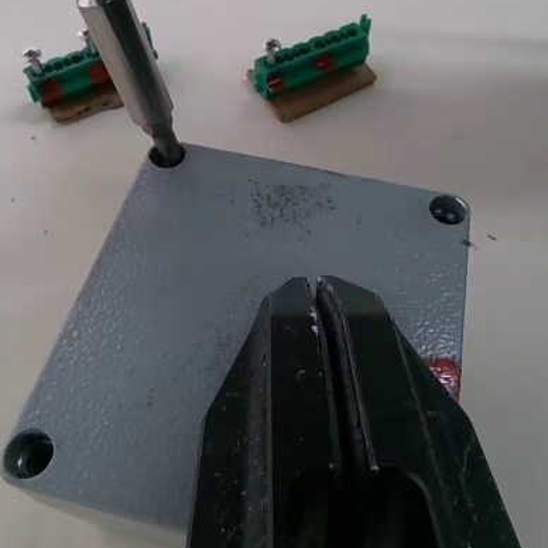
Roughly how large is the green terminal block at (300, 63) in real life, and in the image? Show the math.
Physical size ≈ 4.6 cm
Opposite edges: (253, 82), (367, 37)
Apparent size = √((367 - 253)² + (82 - 37)²) = 123 px
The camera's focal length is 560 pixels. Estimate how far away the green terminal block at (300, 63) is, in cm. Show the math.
Depth = focal length × physical size / apparent size = 560 × 4.6 / 123 = 20.9 cm
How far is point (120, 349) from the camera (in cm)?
9.6
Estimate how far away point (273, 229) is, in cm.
11.2
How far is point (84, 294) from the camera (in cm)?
10.1
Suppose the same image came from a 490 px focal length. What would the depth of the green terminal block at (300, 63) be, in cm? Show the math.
Depth = focal length × physical size / apparent size = 490 × 4.6 / 123 = 18.3 cm
